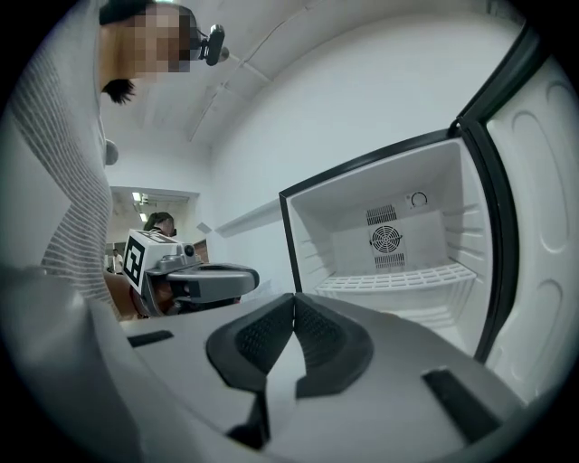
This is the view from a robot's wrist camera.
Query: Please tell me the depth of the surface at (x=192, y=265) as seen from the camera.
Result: 0.18 metres from the camera.
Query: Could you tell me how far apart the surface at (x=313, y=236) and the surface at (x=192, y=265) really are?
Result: Estimated: 0.30 metres.
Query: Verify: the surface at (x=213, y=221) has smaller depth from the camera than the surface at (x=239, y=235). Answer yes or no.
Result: no
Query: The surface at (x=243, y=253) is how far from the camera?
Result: Close to 1.75 metres.
